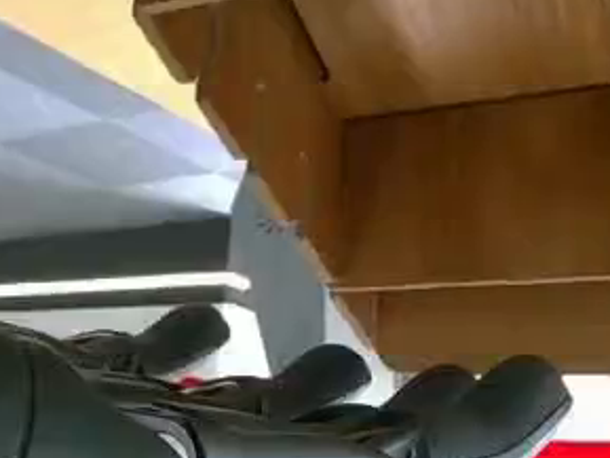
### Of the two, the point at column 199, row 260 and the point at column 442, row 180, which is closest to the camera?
The point at column 442, row 180

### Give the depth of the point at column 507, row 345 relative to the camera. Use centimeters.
25.4 centimetres

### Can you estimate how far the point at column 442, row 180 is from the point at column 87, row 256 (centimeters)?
379.7 centimetres

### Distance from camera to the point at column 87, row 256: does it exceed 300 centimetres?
Yes

